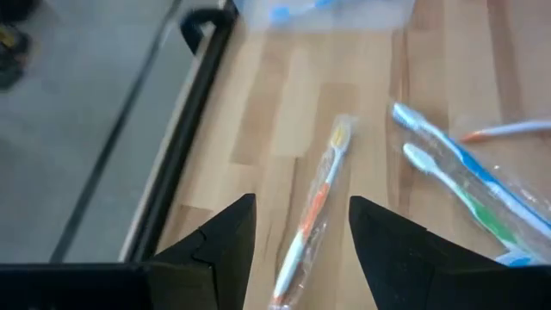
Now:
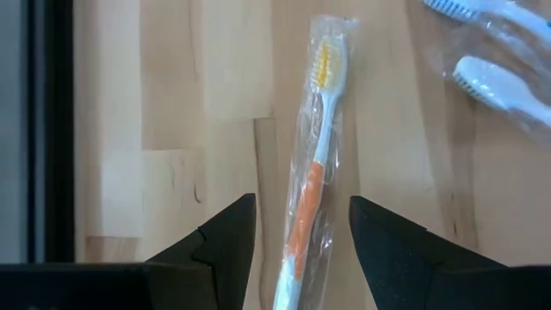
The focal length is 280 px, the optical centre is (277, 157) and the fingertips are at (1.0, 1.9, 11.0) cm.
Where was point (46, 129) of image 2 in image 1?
[182, 140]
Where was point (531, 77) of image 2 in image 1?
[437, 158]
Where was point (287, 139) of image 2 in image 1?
[312, 171]
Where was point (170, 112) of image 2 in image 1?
[250, 145]
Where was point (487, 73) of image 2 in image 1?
[417, 153]
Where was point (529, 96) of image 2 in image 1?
[437, 167]
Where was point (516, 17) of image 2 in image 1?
[432, 130]
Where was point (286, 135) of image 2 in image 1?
[311, 169]
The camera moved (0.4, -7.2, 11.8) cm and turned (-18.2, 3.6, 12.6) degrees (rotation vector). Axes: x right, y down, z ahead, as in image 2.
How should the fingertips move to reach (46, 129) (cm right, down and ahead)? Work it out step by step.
In image 1: (182, 140)
Lens distortion: small
Corrected for the turn = (182, 140) rotated by (18.2, -3.6, -12.6) degrees = (143, 71)
Shift in x = 143 − 46 = 97 px
Pixels from centre = 143 − 277 = -134 px
Depth = (focal length × move right − pixels from centre × move ahead) / shift = (280 × 0.4 − (-134) × 11.8) / 97 = (112 − (-1581.2)) / 97 = 1693.2 / 97 = 17.5 cm
Right of the camera ≈ -14.7 cm
Down from the camera ≈ -1.8 cm
From the fingertips = (right, down, depth) − fingertips = (-14.7, -1.8, 17.5) − (1.0, 1.9, 11.0) = (-15.7, -3.7, 6.5) cm
Is that point where the fingertips would close? no
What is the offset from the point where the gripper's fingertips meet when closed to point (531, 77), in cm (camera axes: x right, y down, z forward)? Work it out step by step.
In image 1: (437, 158)
Lens distortion: small
Corrected for the turn = (437, 158) rotated by (18.2, -3.6, -12.6) degrees = (411, 33)
Shift in x = 411 − 531 = -120 px
Pixels from centre = 411 − 277 = 134 px
Depth = (focal length × move right − pixels from centre × move ahead) / shift = (280 × 0.4 − 134 × 11.8) / (-120) = (112 − 1581.2) / (-120) = -1469.2 / (-120) = 12.2 cm
Right of the camera ≈ 11.2 cm
Down from the camera ≈ -3.6 cm
From the fingertips = (right, down, depth) − fingertips = (11.2, -3.6, 12.2) − (1.0, 1.9, 11.0) = (10.2, -5.5, 1.2) cm
Is that point where the fingertips would close? no
